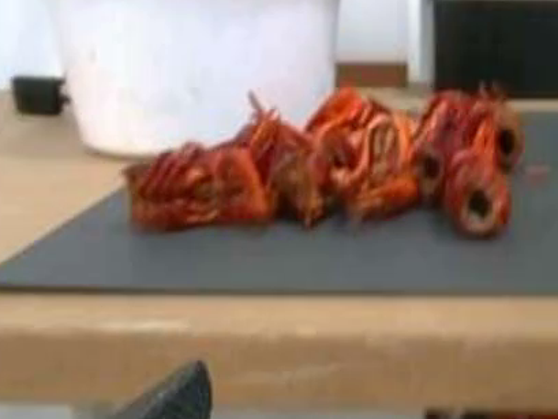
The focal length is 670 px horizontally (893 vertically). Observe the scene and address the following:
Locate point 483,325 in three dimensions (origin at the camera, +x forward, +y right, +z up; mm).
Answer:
(223, 71, -30)

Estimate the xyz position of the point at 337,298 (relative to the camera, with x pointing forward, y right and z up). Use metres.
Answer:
(0.257, 0.023, -0.026)

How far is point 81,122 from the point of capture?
1.743 ft

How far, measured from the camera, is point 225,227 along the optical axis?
336 millimetres

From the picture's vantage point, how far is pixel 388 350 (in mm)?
228

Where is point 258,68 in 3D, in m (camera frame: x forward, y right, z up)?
(0.469, -0.011, 0.069)

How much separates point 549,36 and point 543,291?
0.484 metres

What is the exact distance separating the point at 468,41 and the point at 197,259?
46.3cm

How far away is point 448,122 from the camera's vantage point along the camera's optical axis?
0.365m

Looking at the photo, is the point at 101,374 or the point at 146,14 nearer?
the point at 101,374

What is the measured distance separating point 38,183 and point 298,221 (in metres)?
0.197

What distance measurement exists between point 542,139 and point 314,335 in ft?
1.020

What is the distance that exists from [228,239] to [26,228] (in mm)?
115

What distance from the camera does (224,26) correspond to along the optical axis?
0.453 meters

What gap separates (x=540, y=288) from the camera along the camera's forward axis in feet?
0.785

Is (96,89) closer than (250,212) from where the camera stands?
No

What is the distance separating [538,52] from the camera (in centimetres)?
66.4

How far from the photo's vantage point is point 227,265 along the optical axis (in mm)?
292

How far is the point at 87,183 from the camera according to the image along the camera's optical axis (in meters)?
0.447

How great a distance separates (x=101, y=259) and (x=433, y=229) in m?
0.147

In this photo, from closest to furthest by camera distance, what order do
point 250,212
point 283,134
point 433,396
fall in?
point 433,396
point 250,212
point 283,134

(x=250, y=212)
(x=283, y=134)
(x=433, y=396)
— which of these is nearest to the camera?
(x=433, y=396)

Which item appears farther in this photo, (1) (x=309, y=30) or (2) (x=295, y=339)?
(1) (x=309, y=30)
